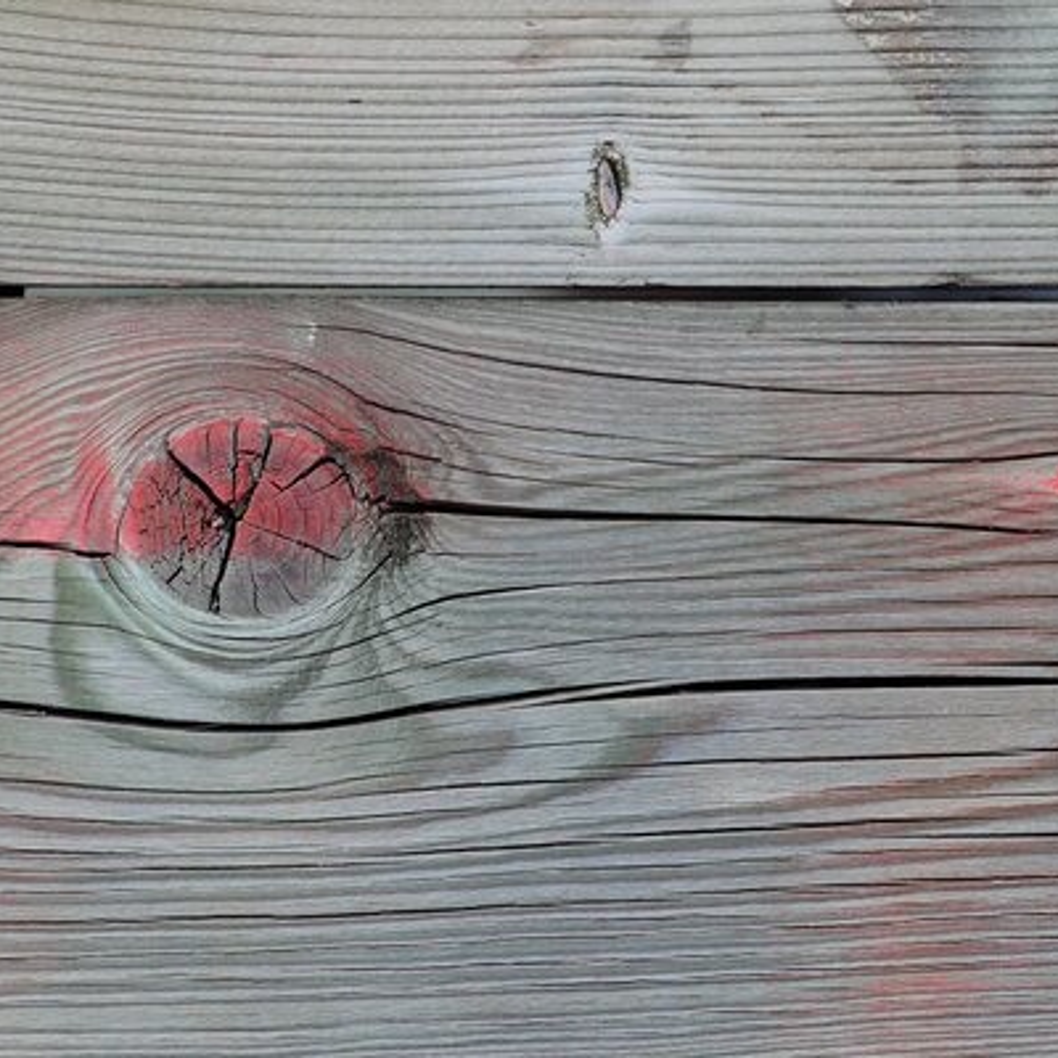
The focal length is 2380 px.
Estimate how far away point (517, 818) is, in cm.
38.9
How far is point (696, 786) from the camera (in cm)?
39.0
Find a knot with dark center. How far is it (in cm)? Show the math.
Pixel: (244, 517)
Edge pixels: (120, 519), (368, 511)
Size in pixels = sqrt((368 - 120)**2 + (519 - 511)**2) = 248 px
True size ~ 4.0 cm
Distance = focal length * true size / size in pixels = 2380 * 4.0 / 248 = 38.4 cm
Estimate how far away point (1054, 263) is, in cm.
39.6
